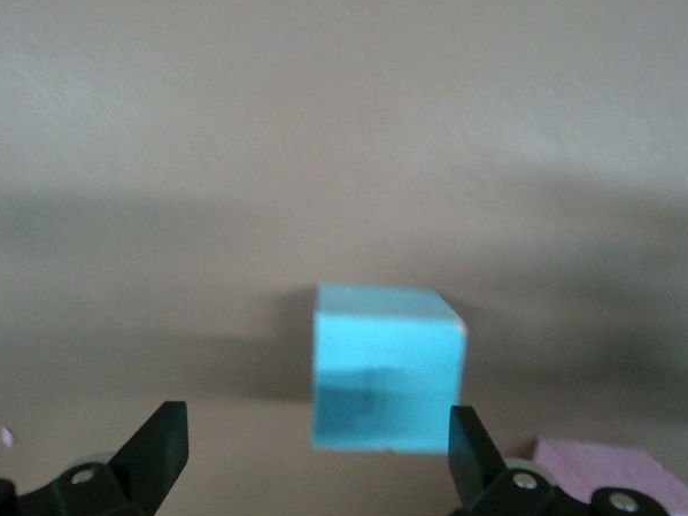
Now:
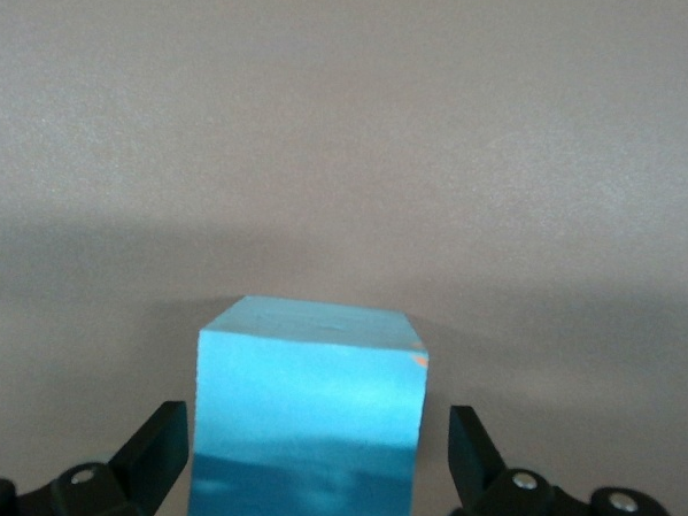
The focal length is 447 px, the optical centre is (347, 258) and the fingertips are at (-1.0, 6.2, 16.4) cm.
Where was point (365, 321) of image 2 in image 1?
[414, 301]
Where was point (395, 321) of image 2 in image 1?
[435, 300]
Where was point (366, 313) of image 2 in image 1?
[410, 296]
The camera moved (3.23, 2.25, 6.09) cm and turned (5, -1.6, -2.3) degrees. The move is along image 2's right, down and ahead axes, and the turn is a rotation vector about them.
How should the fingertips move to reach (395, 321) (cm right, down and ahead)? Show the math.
Match in image 1: (435, 300)
Lens distortion: small
Without the rotation = (435, 300) rotated by (-5, 1.6, 2.3) degrees = (447, 344)
Parallax in x = 447 − 395 = 52 px
Pixels from centre = 447 − 347 = 100 px
Depth = (focal length × move right − pixels from centre × move ahead) / parallax = (447 × 3.23 − 100 × 6.09) / 52 = (1443.81 − 609) / 52 = 834.81 / 52 = 16.1 cm
Right of the camera = (x − centre x) × depth / focal length = (395 − 347) × 16.1 / 447 = 1.7 cm
Down from the camera = (y − centre y) × depth / focal length = (321 − 258) × 16.1 / 447 = 2.3 cm
From the fingertips = (right, down, depth) − fingertips = (1.7, 2.3, 16.1) − (-1.0, 6.2, 16.4) = (2.7, -3.9, -0.3) cm
If I closed now, would that point be between the fingertips? no
